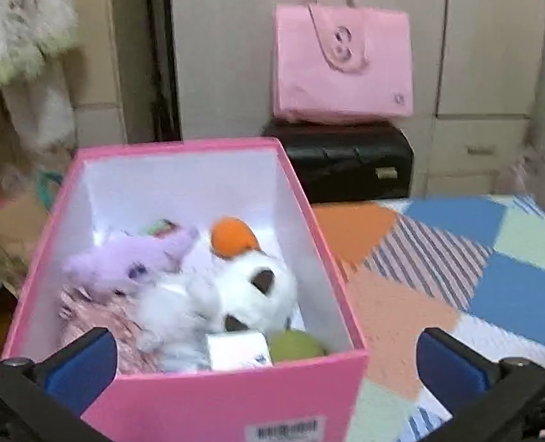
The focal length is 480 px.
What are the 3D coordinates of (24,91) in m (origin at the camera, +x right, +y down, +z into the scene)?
(-0.621, -0.326, 1.059)

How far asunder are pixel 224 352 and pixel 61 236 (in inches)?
6.49

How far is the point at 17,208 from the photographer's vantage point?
984 millimetres

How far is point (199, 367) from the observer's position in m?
0.327

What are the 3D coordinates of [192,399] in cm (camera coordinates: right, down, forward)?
(-4.2, 9.4, 23.9)

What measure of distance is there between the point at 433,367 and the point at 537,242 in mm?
469

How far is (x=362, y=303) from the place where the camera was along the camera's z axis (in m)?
0.433

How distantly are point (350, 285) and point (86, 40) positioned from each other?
102.5 cm

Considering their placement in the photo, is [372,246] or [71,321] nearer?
[71,321]

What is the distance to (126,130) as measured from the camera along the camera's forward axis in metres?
1.285

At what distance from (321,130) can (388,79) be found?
194 mm

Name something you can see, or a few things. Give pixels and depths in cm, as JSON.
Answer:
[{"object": "orange ball", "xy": [233, 234], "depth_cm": 46.9}, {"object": "patchwork cloth", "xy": [481, 274], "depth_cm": 46.5}, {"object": "purple plush", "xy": [128, 257], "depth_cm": 34.0}, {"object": "small white carton", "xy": [237, 350], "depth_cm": 32.2}, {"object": "green ball", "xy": [297, 344], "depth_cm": 32.4}, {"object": "pink box", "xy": [231, 412], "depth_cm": 25.1}]

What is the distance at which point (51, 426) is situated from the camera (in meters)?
0.068

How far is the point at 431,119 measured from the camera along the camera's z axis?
125.9 centimetres

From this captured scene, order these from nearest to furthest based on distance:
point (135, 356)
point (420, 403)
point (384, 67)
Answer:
point (135, 356) < point (420, 403) < point (384, 67)

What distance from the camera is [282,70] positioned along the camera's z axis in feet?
3.345

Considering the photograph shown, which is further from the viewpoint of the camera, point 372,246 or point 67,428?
point 372,246

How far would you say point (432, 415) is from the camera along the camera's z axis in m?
0.324
